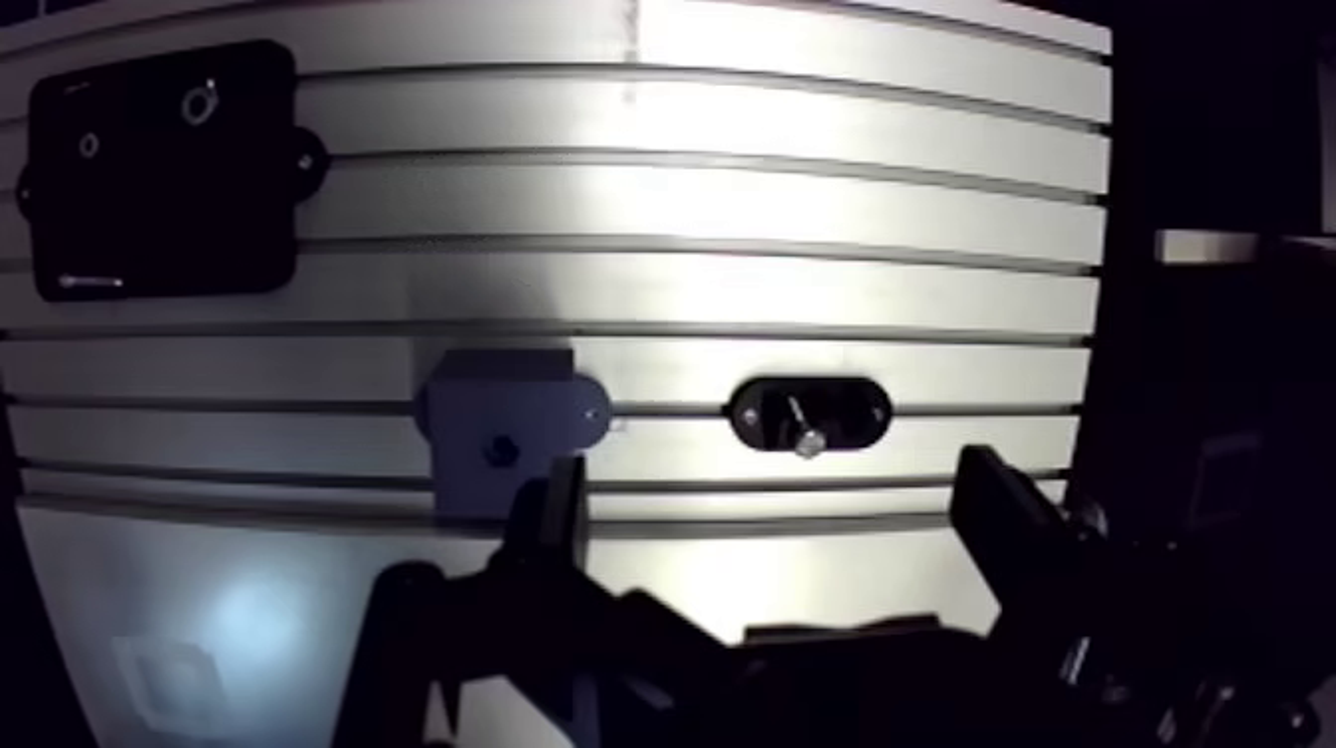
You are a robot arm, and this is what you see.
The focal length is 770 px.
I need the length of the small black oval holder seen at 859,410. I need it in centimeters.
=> 10.3 cm.
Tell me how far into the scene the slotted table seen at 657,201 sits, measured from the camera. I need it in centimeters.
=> 42.9 cm.
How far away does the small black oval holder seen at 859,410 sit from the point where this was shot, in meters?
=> 0.442 m.
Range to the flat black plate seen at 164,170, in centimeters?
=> 39.1 cm.
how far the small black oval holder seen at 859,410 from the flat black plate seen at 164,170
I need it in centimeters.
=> 45.2 cm.
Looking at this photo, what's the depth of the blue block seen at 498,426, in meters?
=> 0.385 m.
